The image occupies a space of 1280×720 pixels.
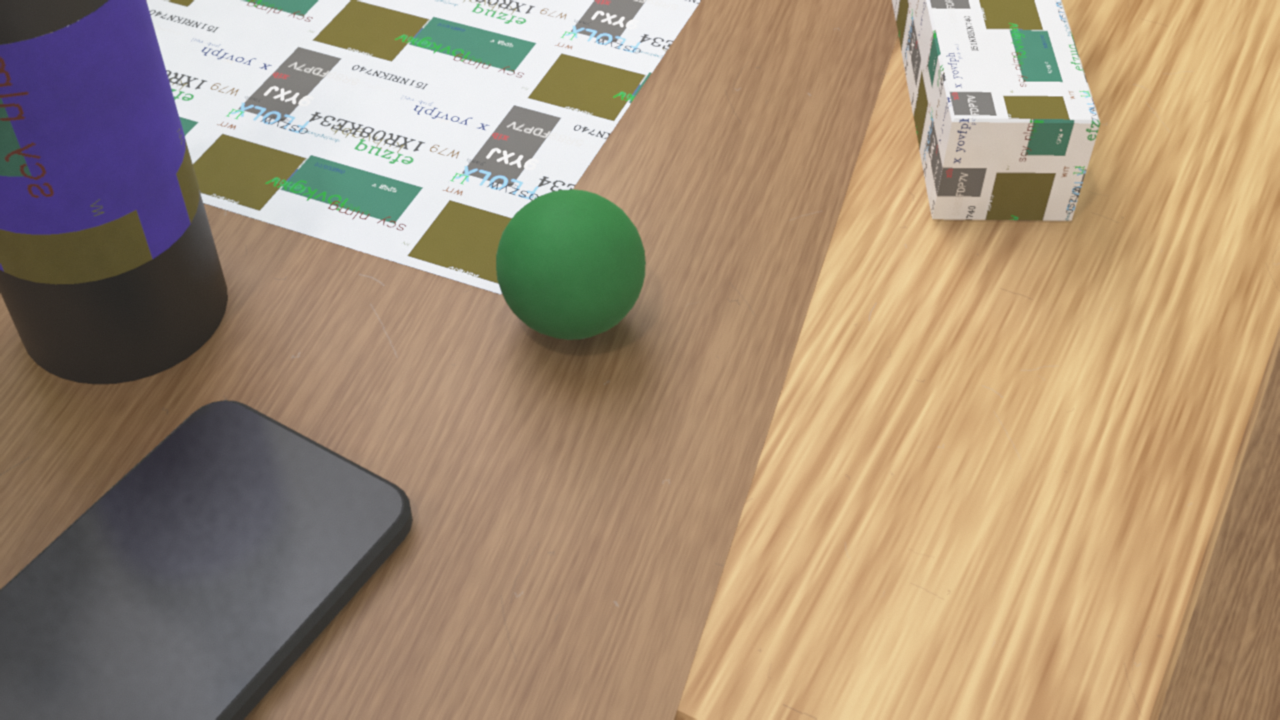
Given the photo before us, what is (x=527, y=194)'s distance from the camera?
474mm

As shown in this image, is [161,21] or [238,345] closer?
[238,345]

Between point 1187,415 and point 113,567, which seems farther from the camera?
point 1187,415

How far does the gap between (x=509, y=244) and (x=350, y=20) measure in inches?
6.81

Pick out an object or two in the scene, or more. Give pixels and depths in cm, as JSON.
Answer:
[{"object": "ball", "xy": [570, 264], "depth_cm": 40.0}]

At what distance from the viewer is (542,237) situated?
0.40 metres

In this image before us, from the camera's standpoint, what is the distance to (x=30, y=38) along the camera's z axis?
335 mm

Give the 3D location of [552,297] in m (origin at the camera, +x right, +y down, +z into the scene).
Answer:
(-0.024, -0.017, 0.403)

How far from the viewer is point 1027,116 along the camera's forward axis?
0.44 meters

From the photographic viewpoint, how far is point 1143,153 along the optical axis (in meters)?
0.49

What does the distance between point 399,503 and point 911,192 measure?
0.20 metres

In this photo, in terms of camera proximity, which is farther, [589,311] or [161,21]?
[161,21]

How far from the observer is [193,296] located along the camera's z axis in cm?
41.6

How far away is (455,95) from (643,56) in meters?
0.07

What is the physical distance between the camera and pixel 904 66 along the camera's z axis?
0.52 metres

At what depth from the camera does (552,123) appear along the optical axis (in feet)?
1.63

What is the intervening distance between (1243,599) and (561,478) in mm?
1225

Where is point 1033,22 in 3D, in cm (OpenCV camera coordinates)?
(12.6, -10.8, 47.0)
